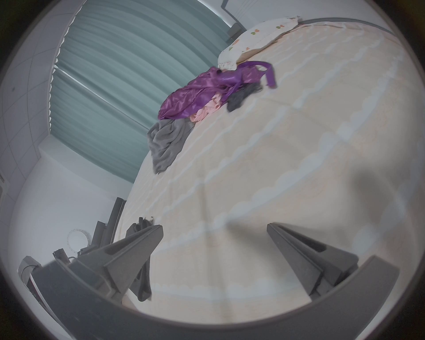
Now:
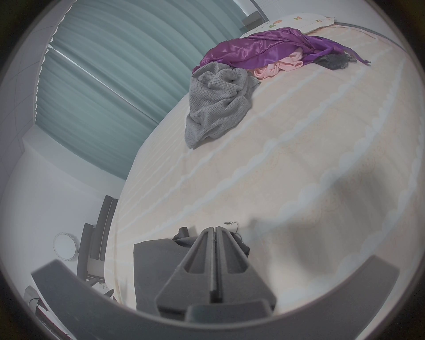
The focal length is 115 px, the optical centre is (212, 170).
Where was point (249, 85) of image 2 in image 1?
[185, 130]
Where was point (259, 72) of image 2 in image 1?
[194, 116]
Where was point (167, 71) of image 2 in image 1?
[163, 90]
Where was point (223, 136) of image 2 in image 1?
[165, 170]
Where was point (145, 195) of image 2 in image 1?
[137, 200]
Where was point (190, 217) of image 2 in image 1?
[146, 214]
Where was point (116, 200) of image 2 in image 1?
[125, 202]
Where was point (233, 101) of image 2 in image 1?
[166, 151]
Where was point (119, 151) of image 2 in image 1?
[128, 159]
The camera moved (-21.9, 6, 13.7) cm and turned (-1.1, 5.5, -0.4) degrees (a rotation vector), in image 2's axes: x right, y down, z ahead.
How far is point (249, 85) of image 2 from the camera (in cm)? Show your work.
Match in image 1: (185, 130)
Lens distortion: too large to triangulate
Estimated depth ≈ 23.2 cm
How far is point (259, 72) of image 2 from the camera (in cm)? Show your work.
Match in image 1: (194, 116)
Lens distortion: too large to triangulate
Estimated depth ≈ 22.8 cm
